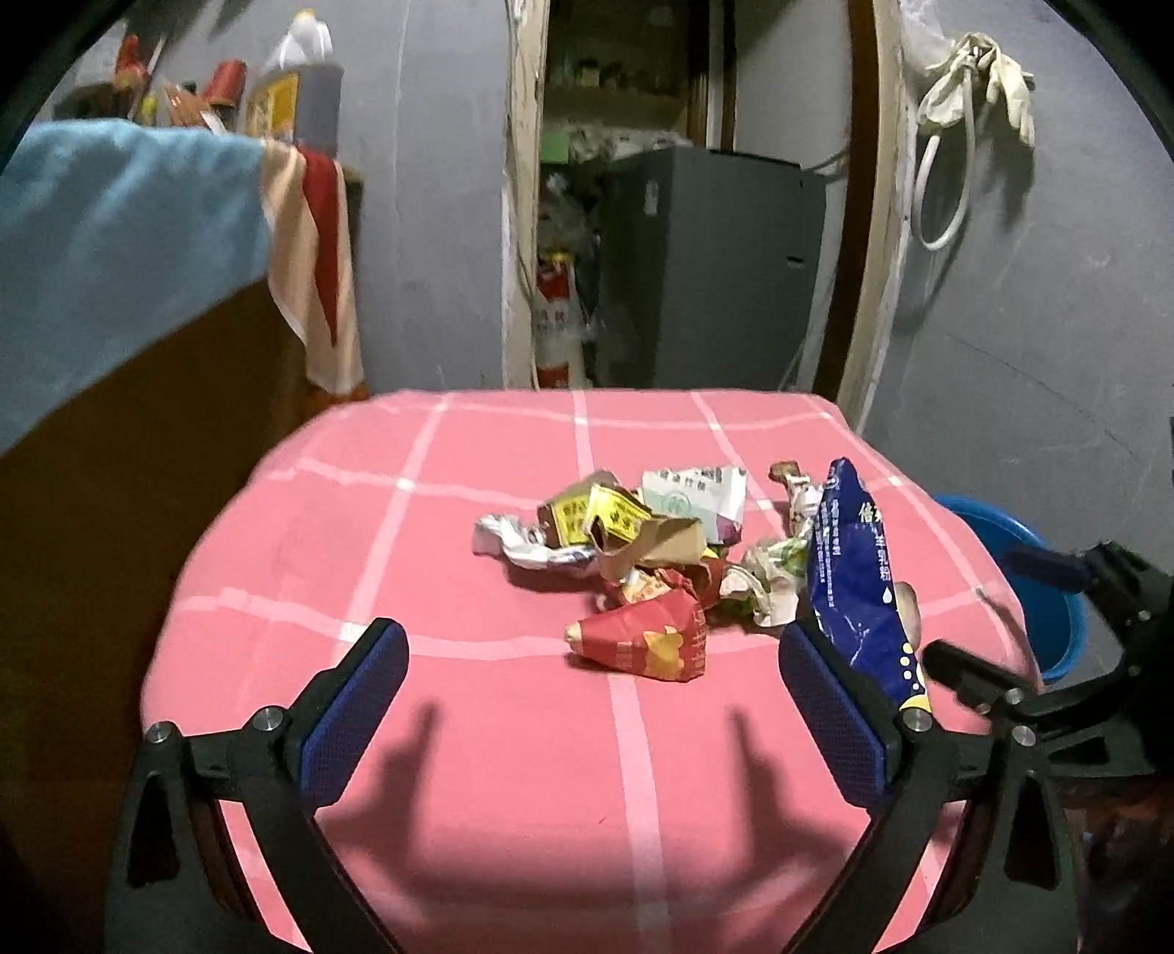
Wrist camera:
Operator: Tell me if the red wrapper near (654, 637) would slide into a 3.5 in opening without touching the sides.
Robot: yes
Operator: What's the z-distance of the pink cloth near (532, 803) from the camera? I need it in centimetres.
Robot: 11.5 cm
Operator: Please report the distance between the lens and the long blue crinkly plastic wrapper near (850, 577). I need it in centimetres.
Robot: 16.0 cm
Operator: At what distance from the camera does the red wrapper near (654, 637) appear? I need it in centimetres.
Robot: 14.5 cm
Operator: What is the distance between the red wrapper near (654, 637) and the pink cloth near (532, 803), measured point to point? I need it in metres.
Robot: 0.069 m
